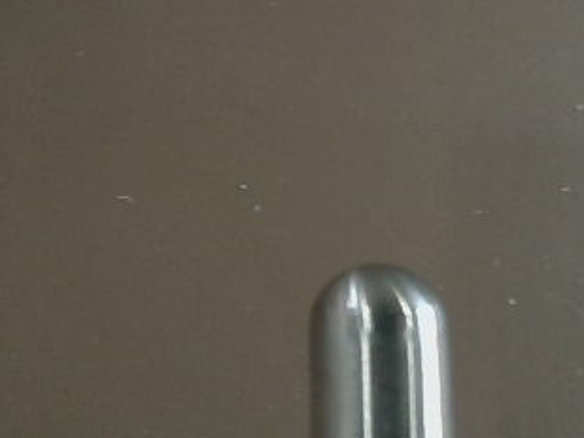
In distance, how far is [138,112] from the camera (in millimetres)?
243

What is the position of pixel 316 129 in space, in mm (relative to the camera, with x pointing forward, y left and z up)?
(250, -7, 26)

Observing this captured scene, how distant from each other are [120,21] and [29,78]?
29 millimetres

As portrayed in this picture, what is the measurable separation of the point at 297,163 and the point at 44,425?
0.096m

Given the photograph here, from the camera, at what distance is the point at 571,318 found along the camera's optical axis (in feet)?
0.840

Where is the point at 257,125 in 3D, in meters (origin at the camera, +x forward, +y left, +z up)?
(0.248, 0.010, 0.026)

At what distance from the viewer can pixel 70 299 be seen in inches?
9.23

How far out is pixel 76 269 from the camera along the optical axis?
0.772 feet

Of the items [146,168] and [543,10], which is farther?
[543,10]

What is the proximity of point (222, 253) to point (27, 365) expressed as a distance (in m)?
0.057

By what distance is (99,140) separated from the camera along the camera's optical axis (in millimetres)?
240

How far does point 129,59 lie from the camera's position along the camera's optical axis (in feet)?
0.800

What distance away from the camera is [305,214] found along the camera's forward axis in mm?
247

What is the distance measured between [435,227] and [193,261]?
0.070 m

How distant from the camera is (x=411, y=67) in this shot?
257 mm

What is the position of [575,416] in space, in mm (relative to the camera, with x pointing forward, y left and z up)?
(253, -81, -57)

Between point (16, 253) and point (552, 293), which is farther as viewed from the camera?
point (552, 293)

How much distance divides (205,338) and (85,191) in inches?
2.00

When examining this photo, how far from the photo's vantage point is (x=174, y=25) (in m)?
0.247

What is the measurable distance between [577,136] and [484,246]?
1.80 inches

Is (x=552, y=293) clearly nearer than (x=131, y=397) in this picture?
No
